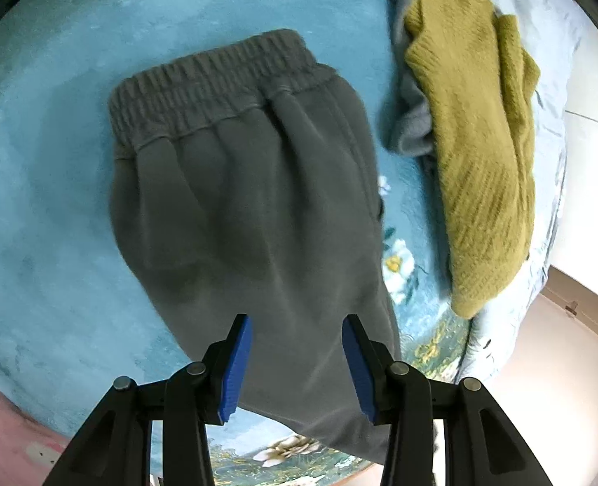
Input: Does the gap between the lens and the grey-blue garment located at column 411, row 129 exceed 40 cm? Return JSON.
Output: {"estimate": false}
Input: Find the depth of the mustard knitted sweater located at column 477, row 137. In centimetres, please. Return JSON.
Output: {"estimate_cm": 20.3}
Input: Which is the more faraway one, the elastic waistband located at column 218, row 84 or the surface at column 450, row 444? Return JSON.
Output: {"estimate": "elastic waistband located at column 218, row 84"}
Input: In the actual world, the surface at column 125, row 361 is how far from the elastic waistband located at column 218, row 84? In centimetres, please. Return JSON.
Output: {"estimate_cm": 24.8}
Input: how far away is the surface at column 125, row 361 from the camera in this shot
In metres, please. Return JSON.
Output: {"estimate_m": 0.179}
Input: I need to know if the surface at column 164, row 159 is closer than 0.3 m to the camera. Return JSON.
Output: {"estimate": true}
